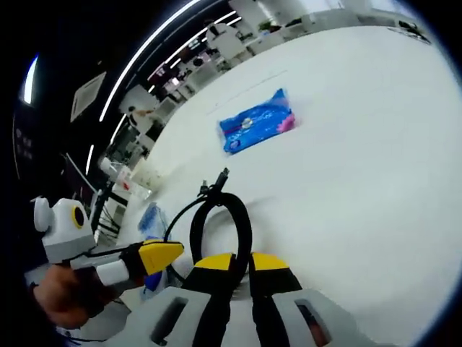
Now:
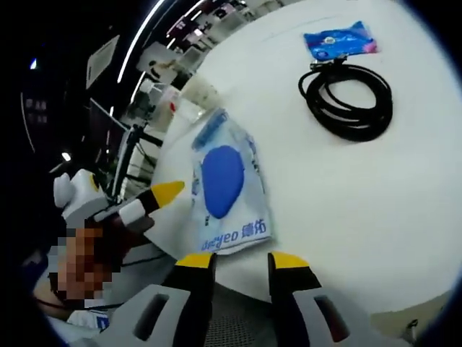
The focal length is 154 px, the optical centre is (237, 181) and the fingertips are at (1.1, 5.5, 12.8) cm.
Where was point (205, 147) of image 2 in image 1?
[146, 232]
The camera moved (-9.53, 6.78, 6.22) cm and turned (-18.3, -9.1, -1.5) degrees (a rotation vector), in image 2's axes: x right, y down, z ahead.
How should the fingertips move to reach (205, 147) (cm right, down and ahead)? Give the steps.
Same point in image 1: (146, 232)
Lens distortion: too large to triangulate
Depth by eye ≈ 26.4 cm
Right of the camera ≈ -5.8 cm
Down from the camera ≈ -5.9 cm
Offset = (right, down, depth) - fingertips = (-5.8, -5.9, 26.4) - (1.1, 5.5, 12.8) = (-6.9, -11.4, 13.6) cm
If I closed now, would that point be between the fingertips? no
